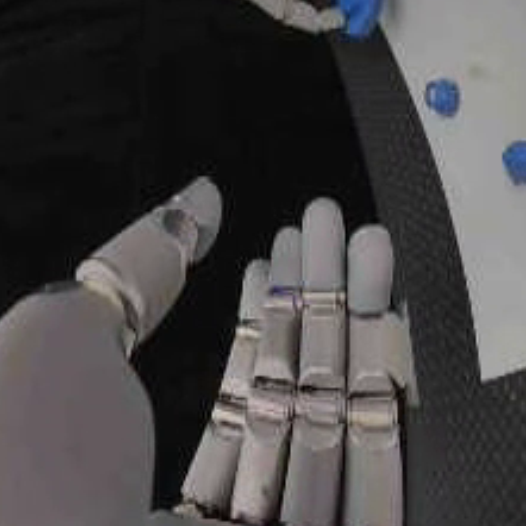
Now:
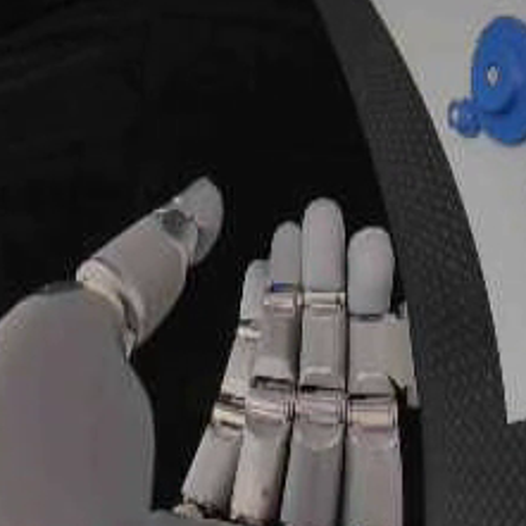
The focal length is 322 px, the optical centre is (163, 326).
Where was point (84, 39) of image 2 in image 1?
[81, 20]
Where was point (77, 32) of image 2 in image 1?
[73, 13]
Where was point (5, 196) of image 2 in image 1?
[2, 176]
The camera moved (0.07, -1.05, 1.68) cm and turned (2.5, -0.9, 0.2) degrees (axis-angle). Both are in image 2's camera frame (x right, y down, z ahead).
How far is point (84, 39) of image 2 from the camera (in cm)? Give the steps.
In image 1: (81, 20)
Lens distortion: too large to triangulate
Estimated depth ≈ 99.6 cm
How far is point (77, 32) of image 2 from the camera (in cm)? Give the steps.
In image 1: (73, 13)
Lens distortion: too large to triangulate
Estimated depth ≈ 102.1 cm
